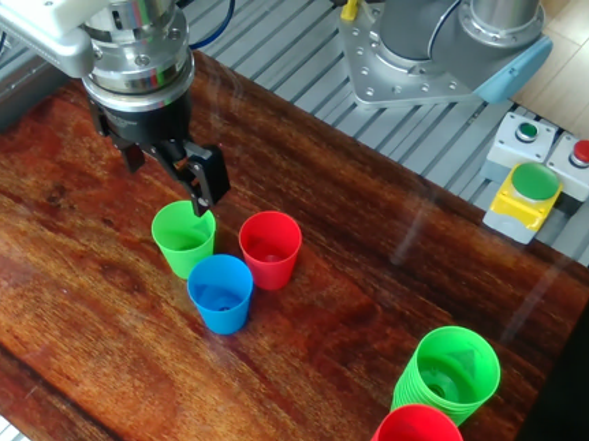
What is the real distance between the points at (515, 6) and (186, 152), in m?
0.48
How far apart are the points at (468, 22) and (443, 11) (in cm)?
6.6
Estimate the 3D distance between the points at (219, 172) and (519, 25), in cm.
48.2
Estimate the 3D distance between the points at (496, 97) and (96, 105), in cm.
56.8
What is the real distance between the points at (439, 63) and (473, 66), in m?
0.07
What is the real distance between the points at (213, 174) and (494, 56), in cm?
48.6
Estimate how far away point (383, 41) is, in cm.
100.8
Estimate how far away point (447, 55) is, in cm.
90.8
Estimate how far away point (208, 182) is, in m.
0.56
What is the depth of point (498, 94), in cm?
88.2
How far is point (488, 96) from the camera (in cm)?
89.2
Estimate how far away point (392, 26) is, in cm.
96.4
